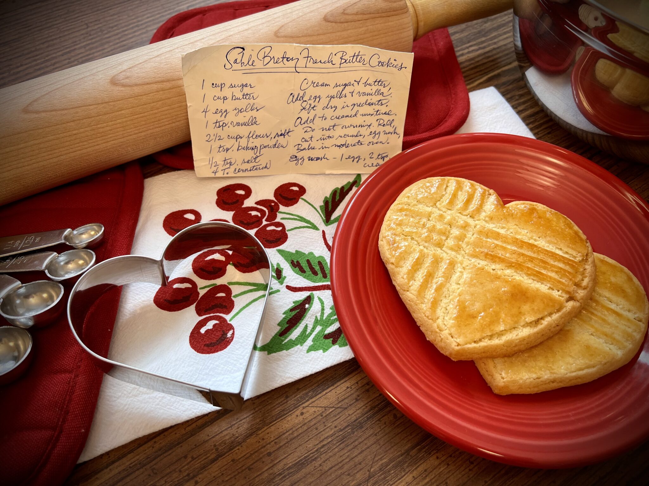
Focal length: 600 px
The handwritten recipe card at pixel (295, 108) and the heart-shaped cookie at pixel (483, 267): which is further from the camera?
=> the handwritten recipe card
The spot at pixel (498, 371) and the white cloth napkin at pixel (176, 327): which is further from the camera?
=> the white cloth napkin at pixel (176, 327)
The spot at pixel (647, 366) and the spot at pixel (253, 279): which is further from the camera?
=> the spot at pixel (253, 279)
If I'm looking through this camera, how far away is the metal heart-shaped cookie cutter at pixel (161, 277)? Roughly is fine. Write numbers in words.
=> twenty-nine centimetres
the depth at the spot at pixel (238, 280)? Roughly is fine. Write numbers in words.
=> twenty-nine centimetres
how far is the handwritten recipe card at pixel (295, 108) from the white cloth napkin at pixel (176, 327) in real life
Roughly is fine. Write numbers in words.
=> thirteen centimetres
